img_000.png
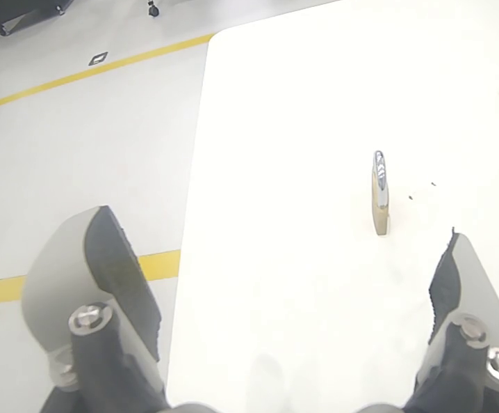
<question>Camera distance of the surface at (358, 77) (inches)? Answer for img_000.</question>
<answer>approximately 14.2 inches</answer>
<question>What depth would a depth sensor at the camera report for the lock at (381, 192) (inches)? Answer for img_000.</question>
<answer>approximately 8.6 inches</answer>
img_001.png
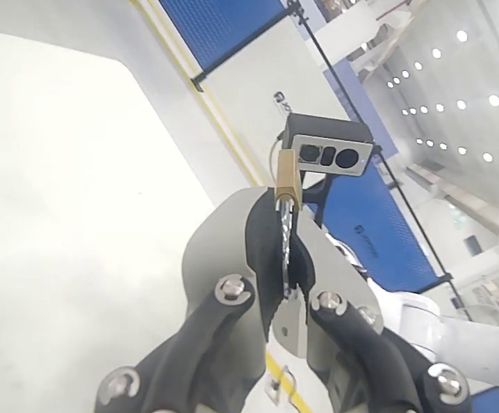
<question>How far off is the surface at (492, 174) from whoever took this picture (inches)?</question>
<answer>approximately 220.9 inches</answer>
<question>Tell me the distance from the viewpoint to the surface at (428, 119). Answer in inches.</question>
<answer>approximately 248.3 inches</answer>
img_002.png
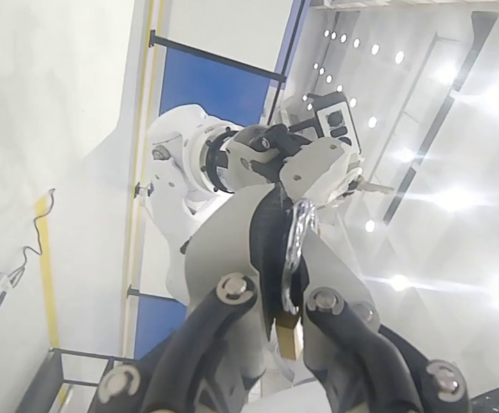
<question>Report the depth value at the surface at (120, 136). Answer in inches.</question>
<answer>approximately 114.2 inches</answer>
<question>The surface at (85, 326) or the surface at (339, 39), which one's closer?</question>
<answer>the surface at (85, 326)</answer>
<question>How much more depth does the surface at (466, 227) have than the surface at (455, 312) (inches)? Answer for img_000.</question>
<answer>approximately 5.8 inches</answer>
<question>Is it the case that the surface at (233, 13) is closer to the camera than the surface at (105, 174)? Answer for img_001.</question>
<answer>no</answer>
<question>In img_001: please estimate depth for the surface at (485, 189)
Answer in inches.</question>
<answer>approximately 228.8 inches</answer>
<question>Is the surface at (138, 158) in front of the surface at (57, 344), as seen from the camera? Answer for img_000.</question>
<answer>no</answer>
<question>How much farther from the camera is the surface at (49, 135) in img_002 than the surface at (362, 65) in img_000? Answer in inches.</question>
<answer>2.9 inches</answer>
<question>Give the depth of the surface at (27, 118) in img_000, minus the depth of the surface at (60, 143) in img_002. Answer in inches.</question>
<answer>71.7 inches</answer>
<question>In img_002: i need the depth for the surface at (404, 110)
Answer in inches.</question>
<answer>approximately 225.0 inches</answer>
